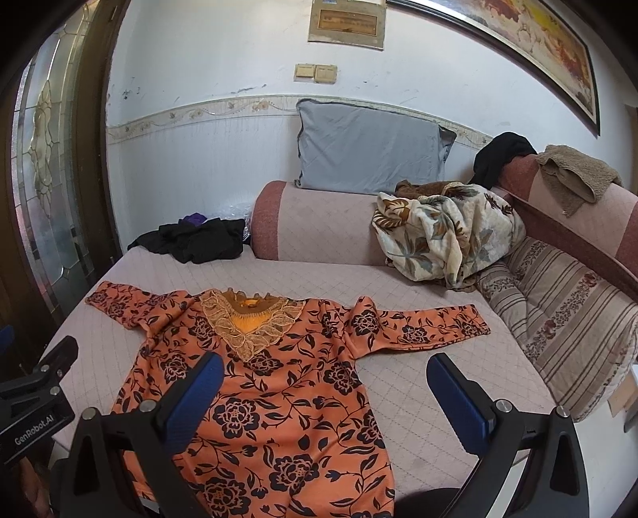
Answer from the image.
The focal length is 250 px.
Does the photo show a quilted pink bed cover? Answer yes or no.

yes

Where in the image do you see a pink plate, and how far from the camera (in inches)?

I don't see the pink plate anywhere in the frame.

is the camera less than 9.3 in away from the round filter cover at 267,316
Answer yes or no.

There isn't a round filter cover in this view.

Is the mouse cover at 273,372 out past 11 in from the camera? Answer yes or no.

I can't spot any mouse cover.

